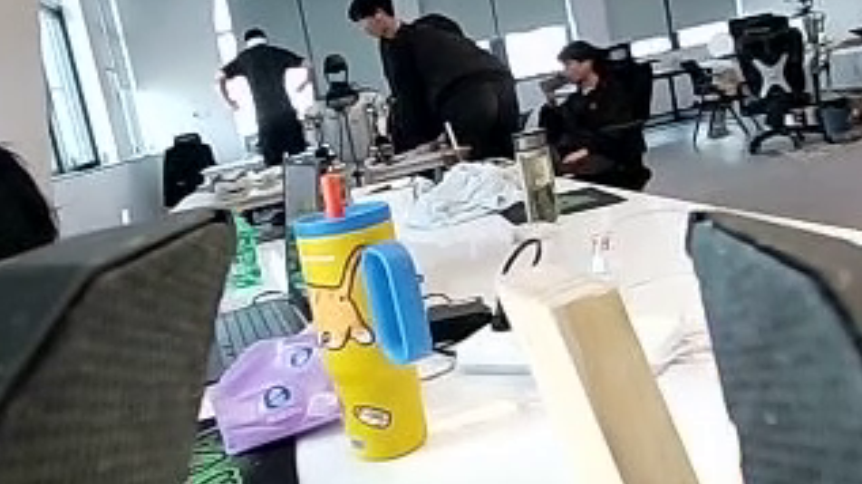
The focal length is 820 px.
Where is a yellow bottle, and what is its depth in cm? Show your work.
Position in the image: (368, 311)
Edges: (344, 211), (401, 454)
Span in the image = √((401 − 344)² + (454 − 211)²) = 250 px
Actual span ≈ 20.9 cm
Distance = focal length × actual span ÷ span in the image = 820 × 20.9 ÷ 250 = 68.6 cm
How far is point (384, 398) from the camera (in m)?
0.678
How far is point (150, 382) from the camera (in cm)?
8.0
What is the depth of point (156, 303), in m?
0.081
